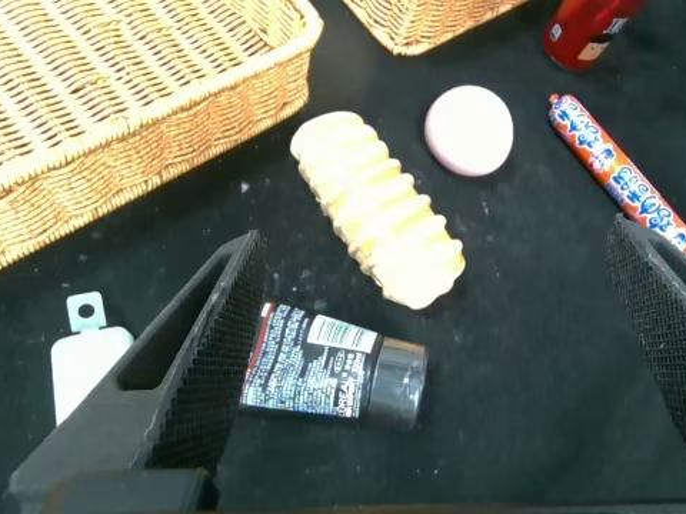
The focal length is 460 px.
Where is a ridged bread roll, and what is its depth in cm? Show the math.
Position in the image: (389, 227)
Edge pixels: (309, 122), (441, 294)
Size in the image = sqrt((441 - 309)**2 + (294 - 122)**2) = 217 px
Actual size ~ 14.3 cm
Depth = focal length * actual size / size in the image = 460 * 14.3 / 217 = 30.3 cm
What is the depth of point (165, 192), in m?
0.292
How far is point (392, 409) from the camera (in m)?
0.240
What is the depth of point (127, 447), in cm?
6.3
